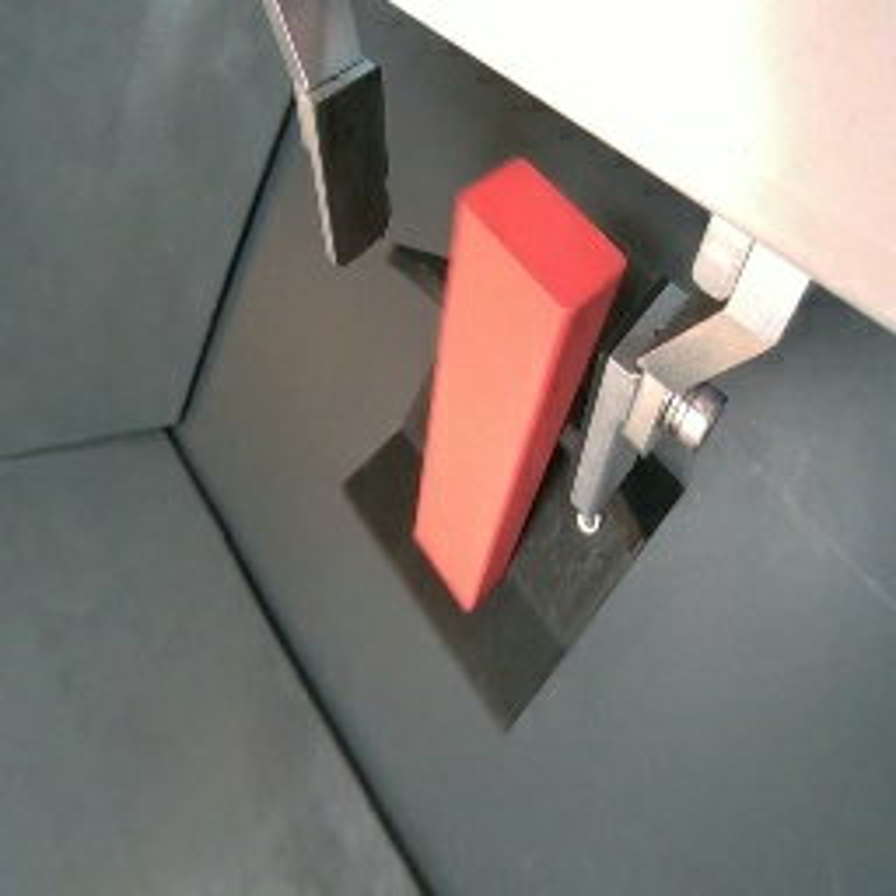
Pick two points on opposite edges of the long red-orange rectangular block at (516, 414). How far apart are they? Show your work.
Actual size ≈ 14.2 cm
Edges: (494, 583), (547, 184)
Size in the image = √((547 - 494)² + (583 - 184)²) = 403 px
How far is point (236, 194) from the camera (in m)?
0.339
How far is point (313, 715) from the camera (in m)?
0.345
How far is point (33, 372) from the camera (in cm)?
38.1
